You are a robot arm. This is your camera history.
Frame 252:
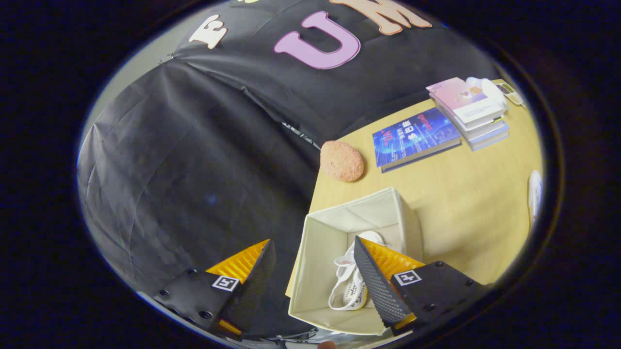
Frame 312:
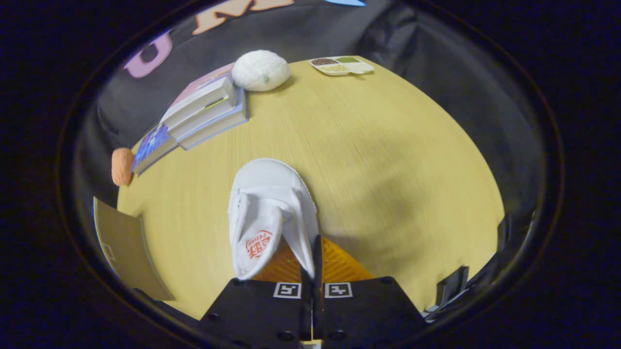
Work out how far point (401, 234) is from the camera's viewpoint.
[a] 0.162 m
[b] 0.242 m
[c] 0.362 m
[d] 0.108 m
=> [a]
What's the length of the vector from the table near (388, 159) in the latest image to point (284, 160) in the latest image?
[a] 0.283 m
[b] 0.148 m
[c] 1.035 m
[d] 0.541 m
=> [b]
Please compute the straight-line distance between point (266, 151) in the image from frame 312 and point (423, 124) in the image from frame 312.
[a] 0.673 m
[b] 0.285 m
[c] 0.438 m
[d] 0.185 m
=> [b]
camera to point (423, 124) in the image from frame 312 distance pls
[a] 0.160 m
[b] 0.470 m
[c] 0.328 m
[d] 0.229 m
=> [d]
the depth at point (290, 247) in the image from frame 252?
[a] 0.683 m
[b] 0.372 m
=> [a]
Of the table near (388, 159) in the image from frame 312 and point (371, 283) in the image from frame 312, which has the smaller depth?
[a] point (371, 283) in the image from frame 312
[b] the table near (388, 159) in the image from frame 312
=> [a]
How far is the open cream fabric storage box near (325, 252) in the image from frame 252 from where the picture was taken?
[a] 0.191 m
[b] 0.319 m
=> [b]
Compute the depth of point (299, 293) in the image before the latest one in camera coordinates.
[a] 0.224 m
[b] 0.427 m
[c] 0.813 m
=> [a]
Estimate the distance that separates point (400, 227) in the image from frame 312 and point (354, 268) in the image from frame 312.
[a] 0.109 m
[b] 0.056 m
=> [a]
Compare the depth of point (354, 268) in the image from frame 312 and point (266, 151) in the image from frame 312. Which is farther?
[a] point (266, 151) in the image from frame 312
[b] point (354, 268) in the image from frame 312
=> [a]
